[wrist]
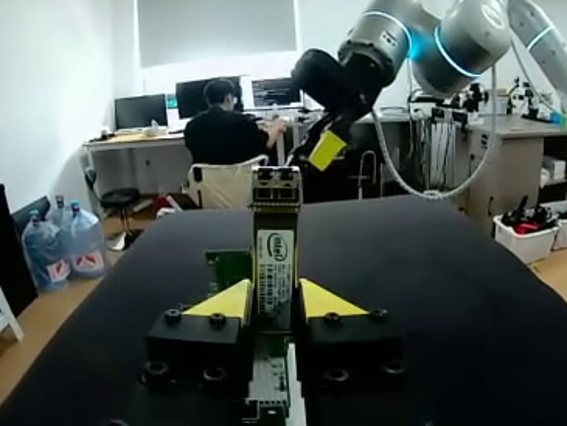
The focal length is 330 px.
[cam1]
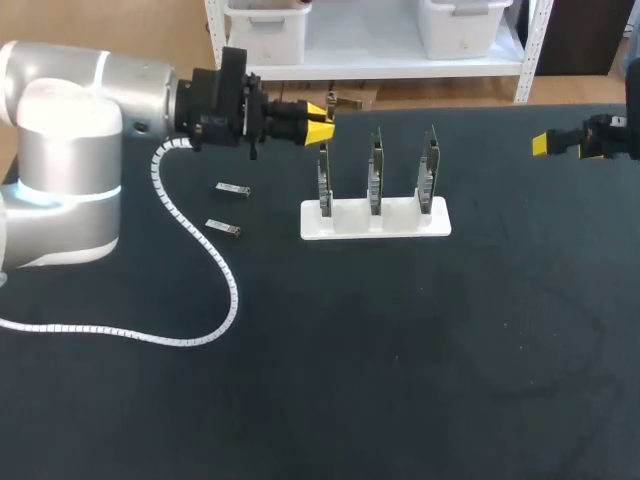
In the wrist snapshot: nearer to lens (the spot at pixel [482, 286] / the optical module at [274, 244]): The optical module at [274, 244]
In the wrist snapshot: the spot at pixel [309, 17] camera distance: 2.6 m
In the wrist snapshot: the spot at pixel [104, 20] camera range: 2.5 m
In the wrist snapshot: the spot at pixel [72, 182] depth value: 2.3 m
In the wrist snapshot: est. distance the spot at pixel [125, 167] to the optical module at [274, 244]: 3.3 m
